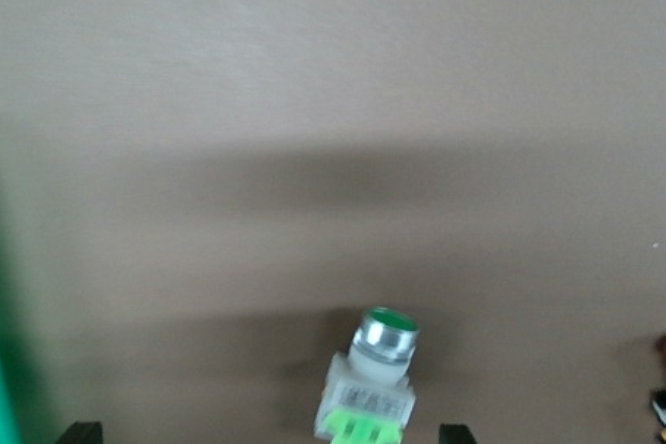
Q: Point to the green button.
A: x=370, y=383
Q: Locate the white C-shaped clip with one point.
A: No white C-shaped clip in view, so I can't say.
